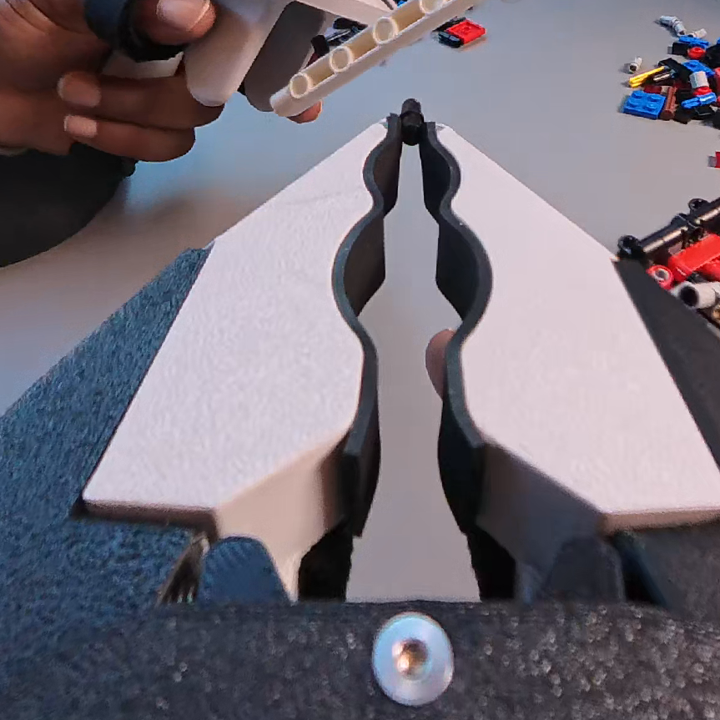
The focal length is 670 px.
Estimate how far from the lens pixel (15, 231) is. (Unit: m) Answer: 0.287
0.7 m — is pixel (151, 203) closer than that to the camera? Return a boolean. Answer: true
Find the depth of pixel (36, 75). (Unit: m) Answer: 0.243
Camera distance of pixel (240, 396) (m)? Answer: 0.079
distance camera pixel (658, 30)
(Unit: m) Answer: 0.329
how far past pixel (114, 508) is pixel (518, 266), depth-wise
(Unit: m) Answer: 0.020
